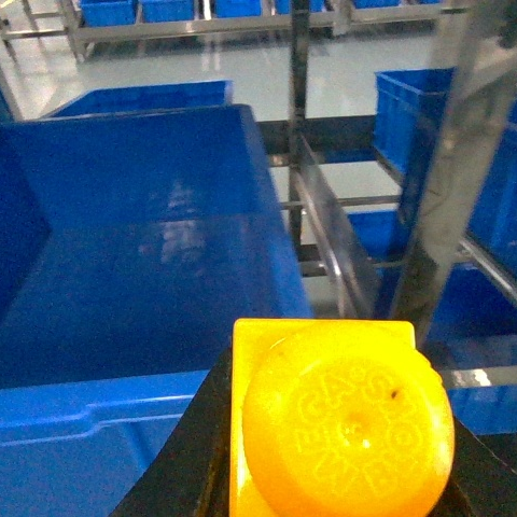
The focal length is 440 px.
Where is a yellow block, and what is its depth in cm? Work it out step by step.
Position in the image: (343, 425)
Endpoints: (232, 417), (451, 417)
Size in pixels = 451 - 232 = 219 px
Real size ≈ 3.3 cm
Distance from the camera = focal length * real size / size in pixels = 440 * 3.3 / 219 = 6.6 cm
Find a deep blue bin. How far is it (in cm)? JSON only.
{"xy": [92, 248], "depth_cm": 62.8}
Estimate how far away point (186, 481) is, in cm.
6.1
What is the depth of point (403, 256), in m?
0.330
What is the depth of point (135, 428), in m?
0.221
